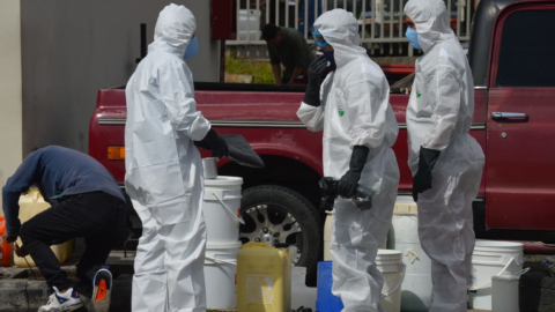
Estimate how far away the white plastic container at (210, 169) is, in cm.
1276.6
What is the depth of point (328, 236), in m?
13.633
